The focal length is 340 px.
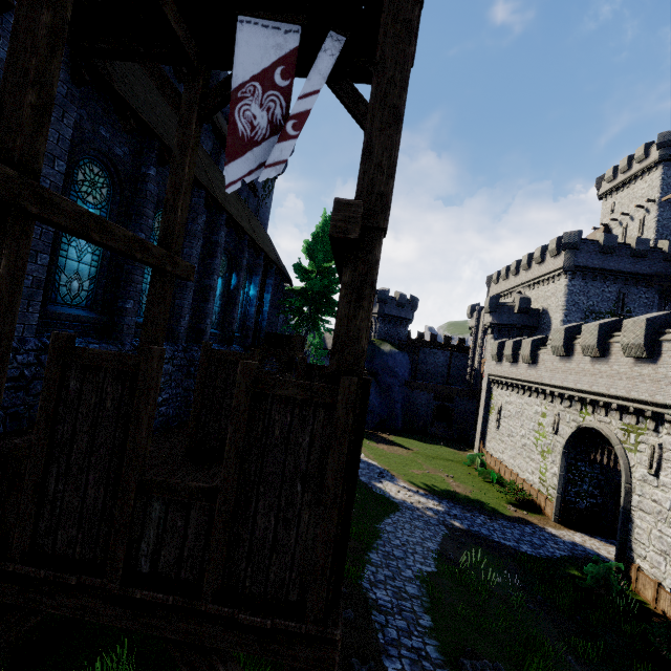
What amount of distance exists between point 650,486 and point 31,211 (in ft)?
73.0

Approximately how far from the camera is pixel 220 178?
16719mm

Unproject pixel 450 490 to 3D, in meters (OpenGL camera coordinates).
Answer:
(8.09, -10.90, -23.66)

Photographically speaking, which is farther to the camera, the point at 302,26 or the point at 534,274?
the point at 534,274

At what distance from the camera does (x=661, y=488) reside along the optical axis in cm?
1448

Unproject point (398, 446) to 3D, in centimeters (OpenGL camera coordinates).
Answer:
(623, -1087, -3297)

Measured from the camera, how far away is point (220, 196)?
1459cm

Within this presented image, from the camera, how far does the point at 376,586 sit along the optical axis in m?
9.99

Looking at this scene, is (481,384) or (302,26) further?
(481,384)

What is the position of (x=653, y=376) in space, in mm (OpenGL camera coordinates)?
(14278, -1858, -15055)

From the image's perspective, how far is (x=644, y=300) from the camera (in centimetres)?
3322

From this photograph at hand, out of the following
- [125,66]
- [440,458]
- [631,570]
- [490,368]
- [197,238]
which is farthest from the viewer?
[490,368]

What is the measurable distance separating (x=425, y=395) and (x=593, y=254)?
75.2ft

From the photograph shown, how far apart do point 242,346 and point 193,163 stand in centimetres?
1475

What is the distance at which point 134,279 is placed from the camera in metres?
9.56

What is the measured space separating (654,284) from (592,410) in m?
22.8

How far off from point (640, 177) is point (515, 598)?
173ft

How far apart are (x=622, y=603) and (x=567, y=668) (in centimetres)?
591

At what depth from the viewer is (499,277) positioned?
50.1 metres

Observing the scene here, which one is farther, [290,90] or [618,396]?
[618,396]

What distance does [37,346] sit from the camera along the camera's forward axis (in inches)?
280

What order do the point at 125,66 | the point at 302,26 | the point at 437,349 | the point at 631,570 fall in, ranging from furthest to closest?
the point at 437,349 → the point at 631,570 → the point at 125,66 → the point at 302,26

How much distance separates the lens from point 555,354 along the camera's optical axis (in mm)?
22266
